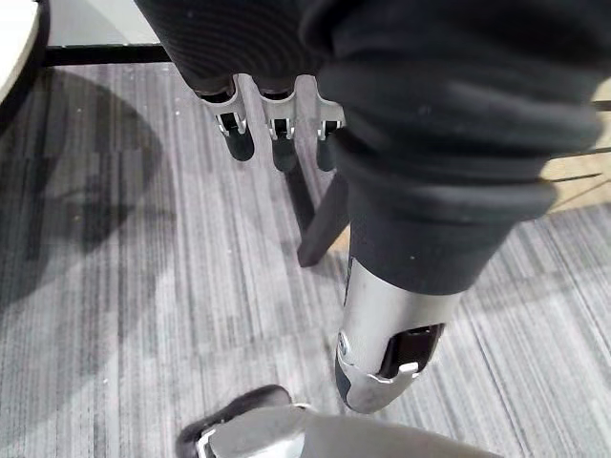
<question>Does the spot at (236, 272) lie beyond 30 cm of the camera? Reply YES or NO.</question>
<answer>YES.</answer>
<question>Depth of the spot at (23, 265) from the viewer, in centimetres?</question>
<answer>Around 53.8 cm.</answer>
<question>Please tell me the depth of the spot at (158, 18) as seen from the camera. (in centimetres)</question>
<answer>Around 7.0 cm.</answer>
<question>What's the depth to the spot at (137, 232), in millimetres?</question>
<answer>Around 592 mm.</answer>
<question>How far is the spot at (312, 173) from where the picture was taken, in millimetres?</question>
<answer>Around 718 mm.</answer>
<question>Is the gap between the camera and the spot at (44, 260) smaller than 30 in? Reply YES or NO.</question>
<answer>YES.</answer>
